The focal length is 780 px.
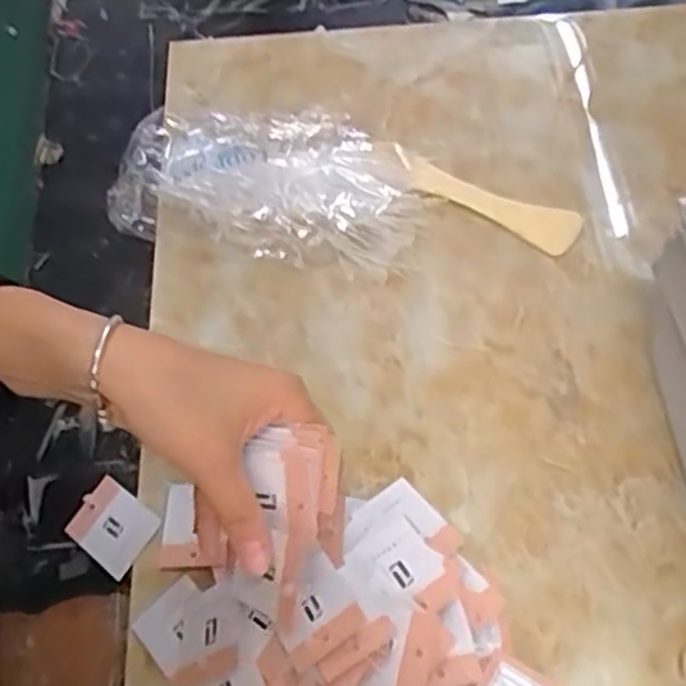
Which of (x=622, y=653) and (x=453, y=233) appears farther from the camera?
(x=453, y=233)

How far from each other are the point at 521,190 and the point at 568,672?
0.982ft

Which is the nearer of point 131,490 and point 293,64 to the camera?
point 131,490

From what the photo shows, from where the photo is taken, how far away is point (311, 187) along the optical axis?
483 millimetres

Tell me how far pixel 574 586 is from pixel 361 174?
0.853 ft

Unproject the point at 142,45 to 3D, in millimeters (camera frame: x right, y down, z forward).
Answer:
(-161, -239, 628)

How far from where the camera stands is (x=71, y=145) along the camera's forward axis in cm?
57.5

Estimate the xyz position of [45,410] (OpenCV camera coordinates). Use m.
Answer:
(-0.182, 0.041, 0.478)

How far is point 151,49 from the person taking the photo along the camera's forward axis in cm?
62.5

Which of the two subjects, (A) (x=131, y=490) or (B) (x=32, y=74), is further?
(B) (x=32, y=74)

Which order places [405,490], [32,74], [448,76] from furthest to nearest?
[32,74], [448,76], [405,490]

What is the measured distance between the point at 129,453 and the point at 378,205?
0.689 ft

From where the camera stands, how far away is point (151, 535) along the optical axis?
42.7 centimetres

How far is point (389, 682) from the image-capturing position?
35.1 cm

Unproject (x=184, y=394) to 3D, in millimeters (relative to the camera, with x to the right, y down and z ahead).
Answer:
(-67, 22, 332)

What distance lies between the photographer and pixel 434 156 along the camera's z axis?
1.784 ft

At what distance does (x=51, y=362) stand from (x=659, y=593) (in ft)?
1.049

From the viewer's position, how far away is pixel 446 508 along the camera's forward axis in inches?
16.86

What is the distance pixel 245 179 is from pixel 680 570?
1.104ft

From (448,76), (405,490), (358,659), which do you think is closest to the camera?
(358,659)

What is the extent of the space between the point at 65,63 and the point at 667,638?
57.4cm

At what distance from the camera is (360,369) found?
1.550 feet

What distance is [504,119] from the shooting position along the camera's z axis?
0.563 m
